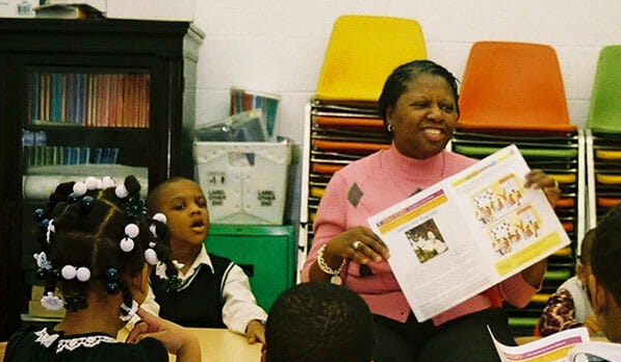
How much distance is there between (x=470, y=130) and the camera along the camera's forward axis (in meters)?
4.18

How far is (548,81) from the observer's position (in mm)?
4323

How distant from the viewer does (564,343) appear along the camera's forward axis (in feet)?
6.88

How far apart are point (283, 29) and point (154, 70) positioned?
667mm

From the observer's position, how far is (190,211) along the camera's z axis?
316 centimetres

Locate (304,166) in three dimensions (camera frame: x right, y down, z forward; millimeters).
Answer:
(-23, -54, 4121)

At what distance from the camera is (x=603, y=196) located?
414cm

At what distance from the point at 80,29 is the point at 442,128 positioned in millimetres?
1782

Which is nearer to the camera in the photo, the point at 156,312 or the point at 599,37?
the point at 156,312

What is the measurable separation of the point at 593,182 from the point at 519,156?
1.50 meters

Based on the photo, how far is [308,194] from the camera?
414 cm

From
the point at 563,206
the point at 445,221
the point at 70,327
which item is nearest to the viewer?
the point at 70,327

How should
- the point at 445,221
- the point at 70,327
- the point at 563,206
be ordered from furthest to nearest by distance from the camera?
the point at 563,206
the point at 445,221
the point at 70,327

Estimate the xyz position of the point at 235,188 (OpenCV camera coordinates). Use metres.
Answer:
(-0.29, 0.03, 4.21)

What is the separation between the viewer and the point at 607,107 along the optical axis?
437 centimetres

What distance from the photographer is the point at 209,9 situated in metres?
4.63

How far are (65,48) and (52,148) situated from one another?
0.44 meters

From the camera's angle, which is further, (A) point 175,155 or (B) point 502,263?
(A) point 175,155

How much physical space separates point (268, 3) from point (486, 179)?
2.15 meters

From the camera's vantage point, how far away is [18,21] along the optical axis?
13.8 feet

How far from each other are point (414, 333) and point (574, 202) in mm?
1531

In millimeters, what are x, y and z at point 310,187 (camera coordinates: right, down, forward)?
(1, 27, 4157)
